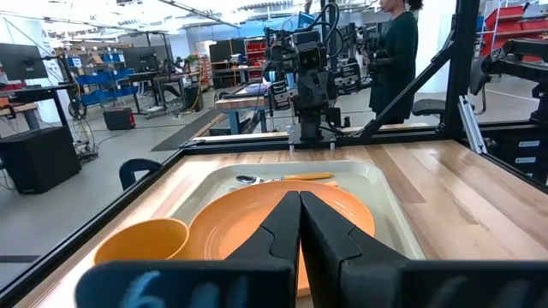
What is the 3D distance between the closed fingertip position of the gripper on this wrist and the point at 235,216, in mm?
352

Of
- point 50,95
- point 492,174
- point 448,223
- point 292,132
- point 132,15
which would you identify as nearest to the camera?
point 448,223

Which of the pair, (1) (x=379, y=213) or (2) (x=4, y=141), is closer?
(1) (x=379, y=213)

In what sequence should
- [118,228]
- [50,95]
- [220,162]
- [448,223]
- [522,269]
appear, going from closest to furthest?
1. [522,269]
2. [448,223]
3. [118,228]
4. [220,162]
5. [50,95]

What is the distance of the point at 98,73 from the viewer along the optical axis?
480.4 centimetres

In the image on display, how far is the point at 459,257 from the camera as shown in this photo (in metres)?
0.327

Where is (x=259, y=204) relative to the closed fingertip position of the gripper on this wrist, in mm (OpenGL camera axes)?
(-38, -64, -365)

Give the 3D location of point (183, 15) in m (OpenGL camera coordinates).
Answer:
(-1.638, 2.493, -4.880)

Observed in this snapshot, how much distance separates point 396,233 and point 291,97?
335 mm

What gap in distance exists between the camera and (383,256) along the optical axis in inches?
2.34

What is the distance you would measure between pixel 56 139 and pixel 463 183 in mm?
3755

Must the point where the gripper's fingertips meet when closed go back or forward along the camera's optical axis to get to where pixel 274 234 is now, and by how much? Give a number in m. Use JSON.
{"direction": "back", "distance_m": 0.040}

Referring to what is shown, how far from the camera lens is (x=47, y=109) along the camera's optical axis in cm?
381.9

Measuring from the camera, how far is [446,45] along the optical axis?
2.106ft

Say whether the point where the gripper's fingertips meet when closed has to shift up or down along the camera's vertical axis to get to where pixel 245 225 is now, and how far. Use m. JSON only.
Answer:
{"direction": "down", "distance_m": 0.087}

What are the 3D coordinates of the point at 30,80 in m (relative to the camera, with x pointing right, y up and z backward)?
(-3.154, 0.970, -3.522)

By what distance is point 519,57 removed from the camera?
77.4cm

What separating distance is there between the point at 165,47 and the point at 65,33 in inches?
59.58

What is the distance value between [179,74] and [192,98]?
0.534 m

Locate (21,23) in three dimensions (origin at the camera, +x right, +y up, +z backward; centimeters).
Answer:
(-366.8, 191.8, -397.1)

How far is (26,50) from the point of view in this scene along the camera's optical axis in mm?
3374

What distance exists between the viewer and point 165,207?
517mm

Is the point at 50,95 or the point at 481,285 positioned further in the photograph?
the point at 50,95

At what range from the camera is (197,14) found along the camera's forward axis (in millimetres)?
4816

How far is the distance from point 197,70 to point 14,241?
3.938 meters

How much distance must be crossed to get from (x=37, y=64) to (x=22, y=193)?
1710 millimetres

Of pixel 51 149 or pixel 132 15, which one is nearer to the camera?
pixel 51 149
